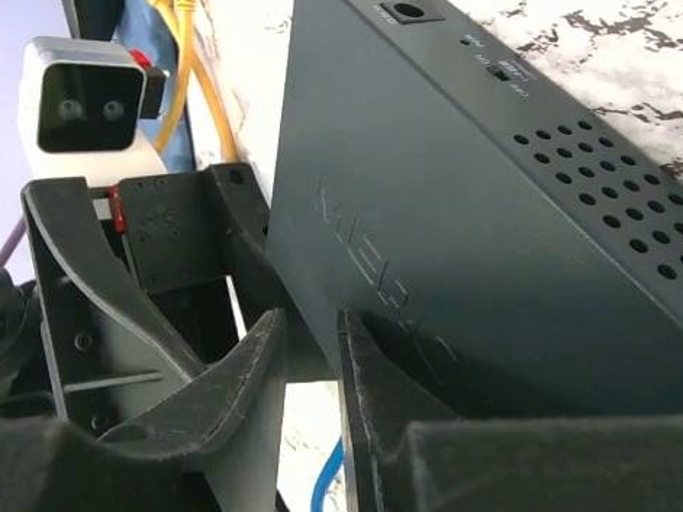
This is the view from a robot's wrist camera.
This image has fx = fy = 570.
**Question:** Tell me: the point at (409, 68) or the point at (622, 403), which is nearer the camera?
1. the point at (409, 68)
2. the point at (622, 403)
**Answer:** 2.

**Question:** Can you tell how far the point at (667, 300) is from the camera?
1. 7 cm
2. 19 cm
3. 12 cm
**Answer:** 1.

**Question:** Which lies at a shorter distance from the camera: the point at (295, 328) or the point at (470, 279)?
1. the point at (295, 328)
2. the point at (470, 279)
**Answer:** 2.

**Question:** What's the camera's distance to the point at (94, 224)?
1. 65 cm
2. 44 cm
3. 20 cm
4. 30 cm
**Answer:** 3.

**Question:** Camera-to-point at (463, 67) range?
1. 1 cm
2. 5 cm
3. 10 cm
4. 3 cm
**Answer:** 3.

